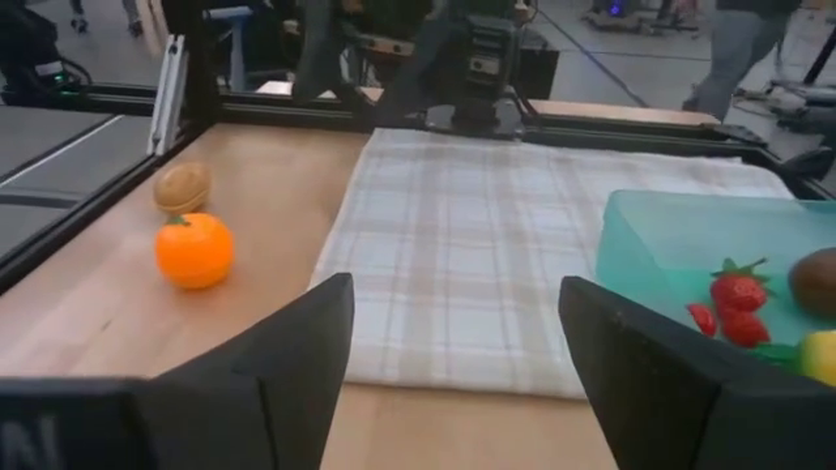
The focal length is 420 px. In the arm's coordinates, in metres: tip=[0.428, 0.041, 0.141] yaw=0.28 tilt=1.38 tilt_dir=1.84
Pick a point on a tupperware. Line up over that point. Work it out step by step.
Tupperware: at (706, 261)
Where the gripper would land: below the picture
Gap right in the picture ~ 0.240 m
Gap up in the picture ~ 0.204 m
Picture right, in the arm's axes = (cos(yaw), sin(yaw)) = (cos(0.28), sin(0.28)) = (0.961, 0.276)
Picture up, in the arm's axes = (-sin(yaw), cos(yaw)) = (-0.276, 0.961)
Move = gap right * picture right + gap up * picture up = 0.240 * (0.961, 0.276) + 0.204 * (-0.276, 0.961) = (0.174, 0.262) m
Goal = tip + move = (0.428, 0.041) + (0.174, 0.262) = (0.602, 0.303) m
Length of the move = sqrt(0.174**2 + 0.262**2) = 0.315 m
Lined up already (within 0.02 m)? 0.315 >= 0.02, so no
